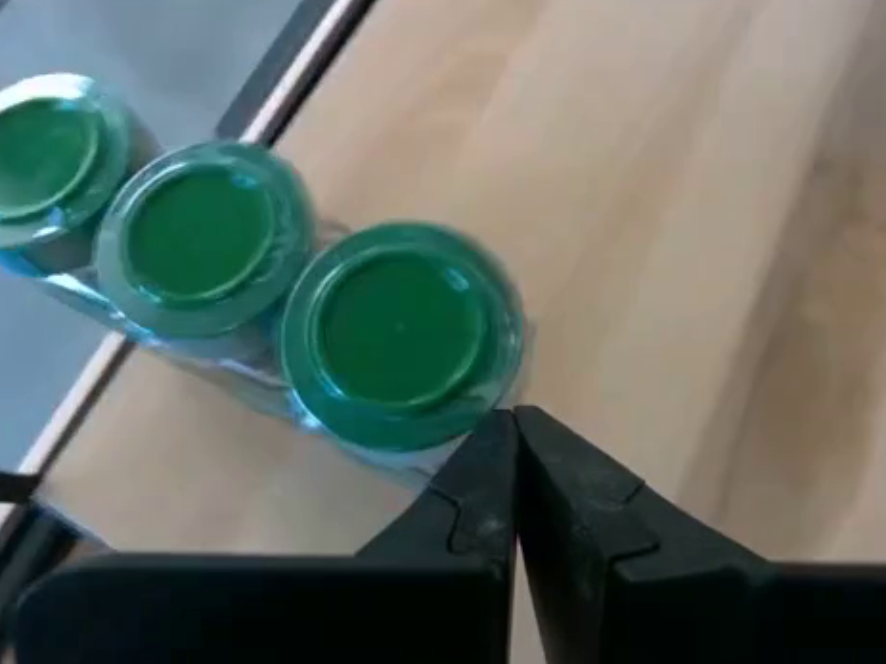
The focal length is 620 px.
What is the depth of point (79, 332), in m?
1.19
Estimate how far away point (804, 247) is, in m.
0.27
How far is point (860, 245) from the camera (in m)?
0.27
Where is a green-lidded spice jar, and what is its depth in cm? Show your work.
Pixel: (52, 144)
Edge pixels: (11, 269), (105, 92)
Size in pixels = sqrt((105 - 11)**2 + (269 - 92)**2) = 200 px
Physical size ~ 4.2 cm
Depth = focal length * physical size / size in pixels = 620 * 4.2 / 200 = 13.0 cm
